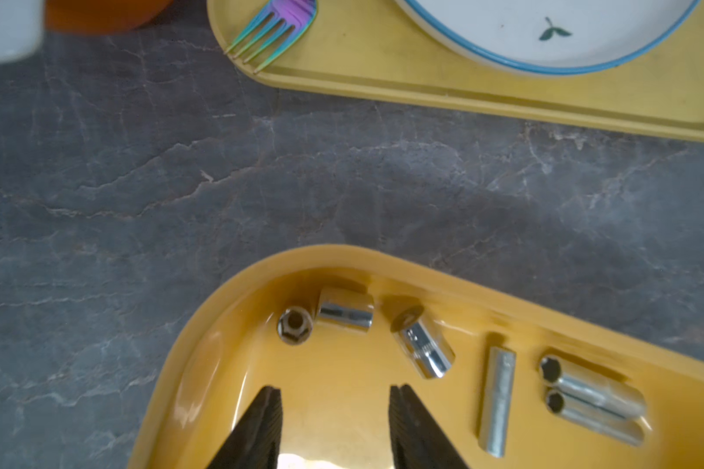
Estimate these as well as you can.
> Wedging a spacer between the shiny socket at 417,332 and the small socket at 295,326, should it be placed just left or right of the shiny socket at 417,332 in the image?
left
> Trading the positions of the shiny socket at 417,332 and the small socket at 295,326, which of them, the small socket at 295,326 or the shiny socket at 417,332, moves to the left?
the shiny socket
